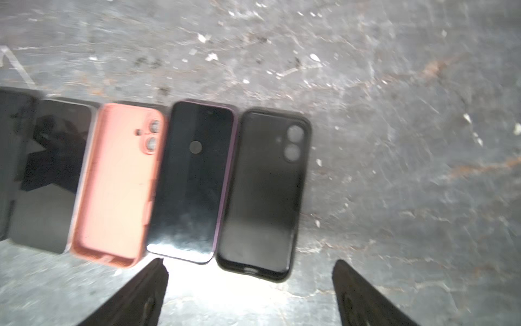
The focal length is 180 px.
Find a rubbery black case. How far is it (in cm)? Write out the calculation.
Position in the image: (265, 194)
Edges: (229, 187), (301, 200)
Apparent span = √((301 − 229)² + (200 − 187)²) = 73 px
True span ≈ 7.3 cm
Depth = focal length × true span ÷ apparent span = 180 × 7.3 ÷ 73 = 18.0 cm
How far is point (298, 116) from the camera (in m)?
0.193
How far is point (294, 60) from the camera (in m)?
0.199
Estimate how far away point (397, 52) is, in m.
0.195
